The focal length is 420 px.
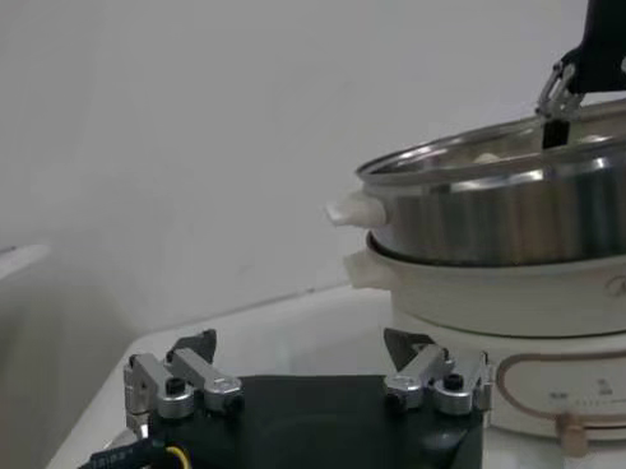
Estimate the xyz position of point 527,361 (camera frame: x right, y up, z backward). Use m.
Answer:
(0.146, -0.087, -0.298)

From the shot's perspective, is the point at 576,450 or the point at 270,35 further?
the point at 270,35

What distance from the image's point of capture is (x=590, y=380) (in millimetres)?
285

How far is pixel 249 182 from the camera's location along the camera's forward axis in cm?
68.7

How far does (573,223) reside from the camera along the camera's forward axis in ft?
0.87

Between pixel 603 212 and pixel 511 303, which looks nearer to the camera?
pixel 603 212

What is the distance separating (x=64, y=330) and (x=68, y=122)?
14.01 inches

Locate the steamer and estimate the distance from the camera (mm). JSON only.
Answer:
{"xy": [532, 204], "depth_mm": 268}

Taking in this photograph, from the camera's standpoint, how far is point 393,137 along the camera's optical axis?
700 millimetres

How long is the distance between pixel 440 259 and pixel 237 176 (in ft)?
1.45

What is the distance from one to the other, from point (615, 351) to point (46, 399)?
2.759 ft

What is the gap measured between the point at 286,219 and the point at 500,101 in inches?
15.72

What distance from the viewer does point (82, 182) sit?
0.65 meters

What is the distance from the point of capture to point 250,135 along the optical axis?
671 millimetres

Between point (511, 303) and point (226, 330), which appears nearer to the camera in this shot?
point (511, 303)

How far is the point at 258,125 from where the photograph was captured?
26.35 inches

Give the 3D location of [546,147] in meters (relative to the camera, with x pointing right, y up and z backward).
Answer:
(0.238, 0.089, -0.448)

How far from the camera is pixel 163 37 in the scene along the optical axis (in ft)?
2.05
